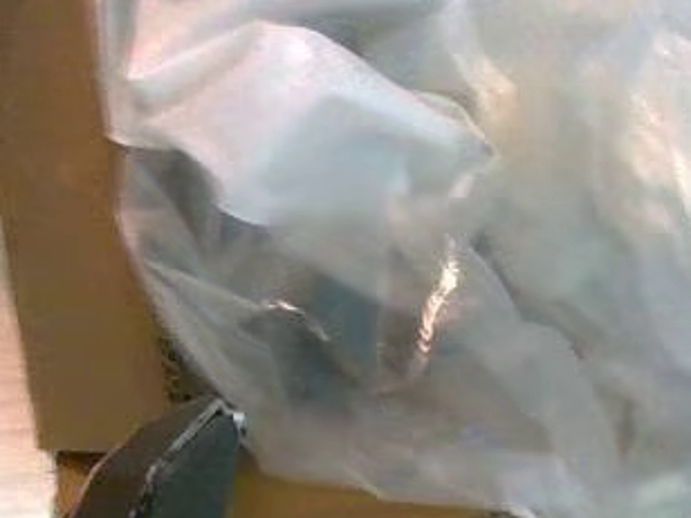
> How far off is point (373, 185) from whoever took this picture? Tell me briefly.
Estimated at 8.8 inches.
> What's the camera depth reading for point (483, 10)? Tell me briefly.
It's about 9.9 inches away.
> how far away is point (535, 238) from the camera in this shot
Tell me briefly.
The camera is 9.8 inches from point (535, 238).
> Depth of point (402, 436) from the viewer? Tell me briefly.
It's 10.1 inches away.
> How far does point (532, 225) lie from the point of view of this shot? Tell me briefly.
Depth: 9.8 inches.
> Quick one: depth of point (342, 205)? Tell me briefly.
It's roughly 8.9 inches from the lens.
